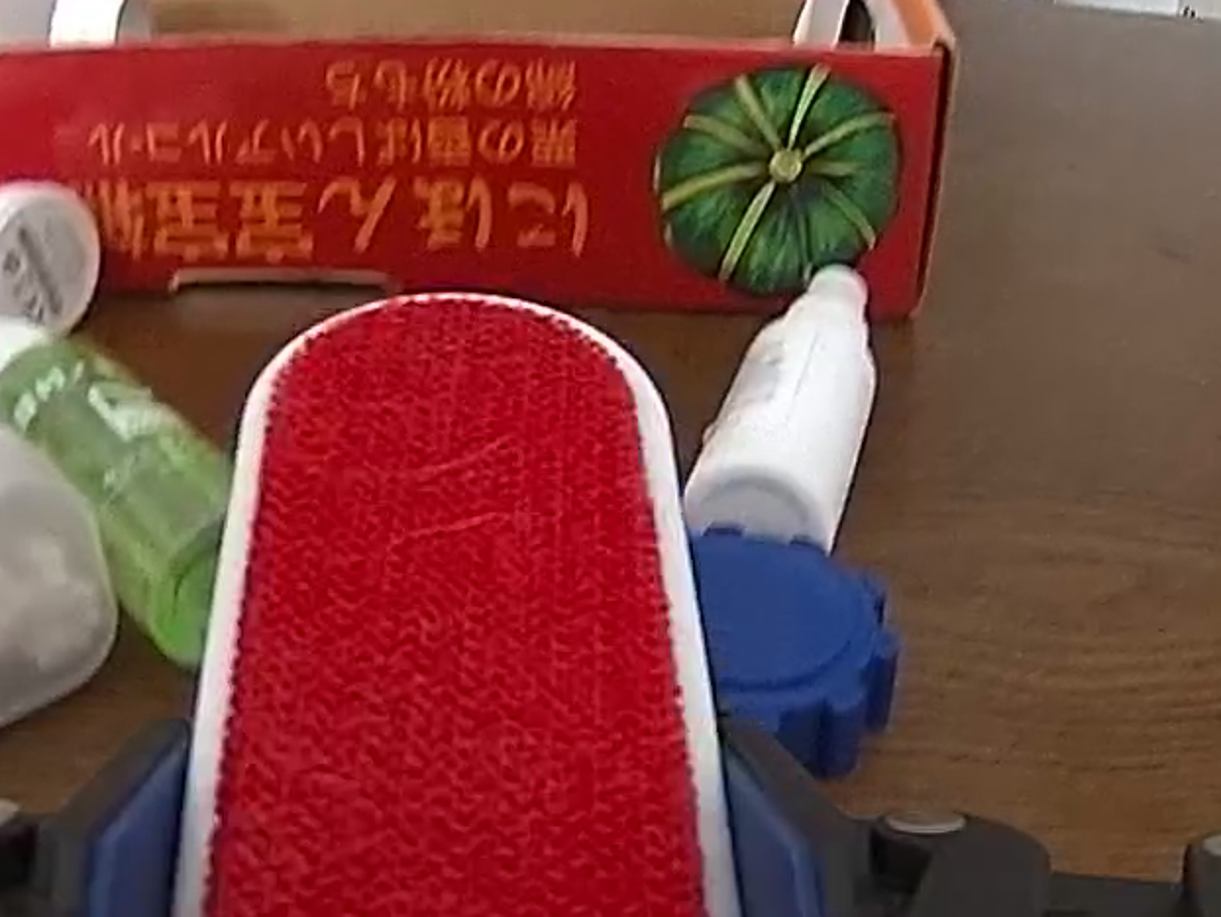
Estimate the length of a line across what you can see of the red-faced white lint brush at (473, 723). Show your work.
Actual span: about 4.8 cm
Edges: (193, 731), (715, 717)
Apparent span = sqrt((715 - 193)^2 + (731 - 717)^2) = 522 px
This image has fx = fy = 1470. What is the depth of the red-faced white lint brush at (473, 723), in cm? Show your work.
Distance from the camera = focal length * actual span / apparent span = 1470 * 4.8 / 522 = 13.5 cm
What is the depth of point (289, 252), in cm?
36.9
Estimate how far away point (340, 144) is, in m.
0.350
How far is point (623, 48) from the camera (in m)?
0.328
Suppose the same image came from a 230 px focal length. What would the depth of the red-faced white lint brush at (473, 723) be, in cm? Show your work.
Distance from the camera = focal length * actual span / apparent span = 230 * 4.8 / 522 = 2.1 cm
